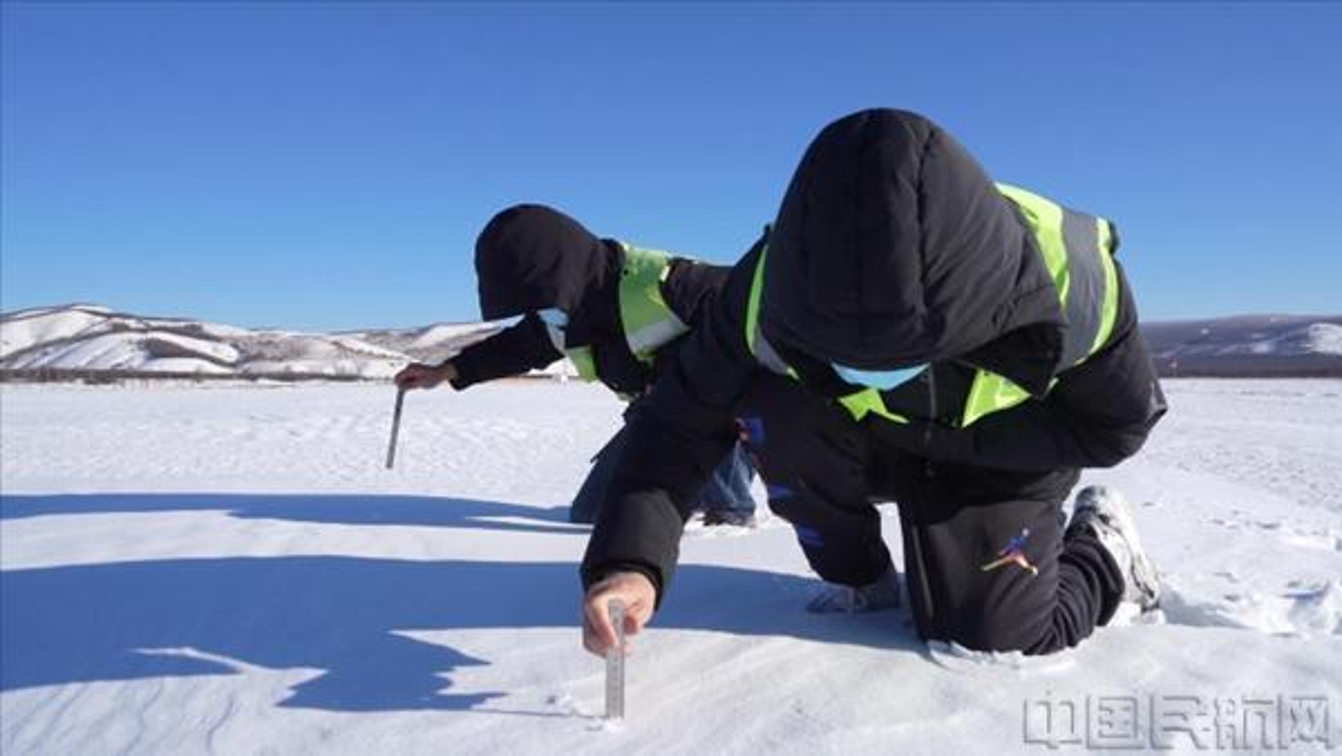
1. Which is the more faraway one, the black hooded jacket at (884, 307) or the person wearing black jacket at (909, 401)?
The person wearing black jacket.
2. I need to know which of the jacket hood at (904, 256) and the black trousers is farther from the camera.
The black trousers.
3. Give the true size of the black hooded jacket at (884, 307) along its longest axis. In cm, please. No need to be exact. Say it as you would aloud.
Sixty-six centimetres.
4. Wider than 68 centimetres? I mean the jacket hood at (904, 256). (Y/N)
N.
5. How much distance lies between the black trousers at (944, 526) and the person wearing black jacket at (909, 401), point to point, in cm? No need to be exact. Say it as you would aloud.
Twenty-seven centimetres.
